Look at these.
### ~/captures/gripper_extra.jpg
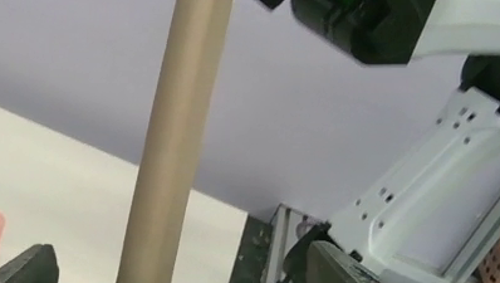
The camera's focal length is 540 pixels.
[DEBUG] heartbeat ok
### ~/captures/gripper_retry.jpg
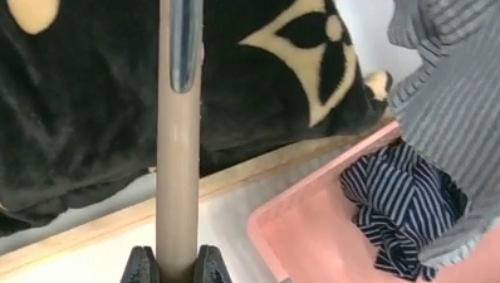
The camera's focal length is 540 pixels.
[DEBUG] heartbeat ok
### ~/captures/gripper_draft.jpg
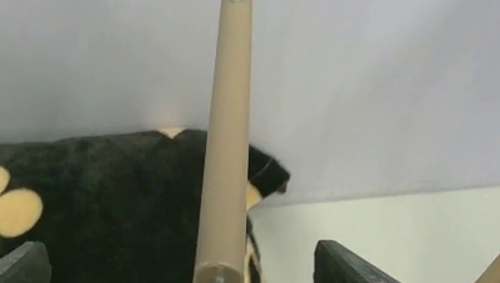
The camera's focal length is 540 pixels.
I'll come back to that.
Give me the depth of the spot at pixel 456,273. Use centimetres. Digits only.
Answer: 72.0
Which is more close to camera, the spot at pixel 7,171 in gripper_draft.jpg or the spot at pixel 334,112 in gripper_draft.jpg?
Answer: spot at pixel 7,171 in gripper_draft.jpg
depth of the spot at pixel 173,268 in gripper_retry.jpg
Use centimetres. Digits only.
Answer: 11.6
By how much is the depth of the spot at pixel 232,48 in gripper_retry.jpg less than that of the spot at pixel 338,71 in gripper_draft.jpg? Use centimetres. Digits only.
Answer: 19.9
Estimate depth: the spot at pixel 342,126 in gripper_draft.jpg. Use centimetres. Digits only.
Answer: 69.3
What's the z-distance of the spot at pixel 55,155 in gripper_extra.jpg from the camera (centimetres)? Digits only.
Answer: 77.5
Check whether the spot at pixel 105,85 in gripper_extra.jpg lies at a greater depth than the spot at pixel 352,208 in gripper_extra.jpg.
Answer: yes
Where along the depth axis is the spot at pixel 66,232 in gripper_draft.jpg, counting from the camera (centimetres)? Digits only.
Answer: 42.7
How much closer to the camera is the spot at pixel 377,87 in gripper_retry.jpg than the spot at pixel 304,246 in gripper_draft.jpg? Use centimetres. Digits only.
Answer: 14.4
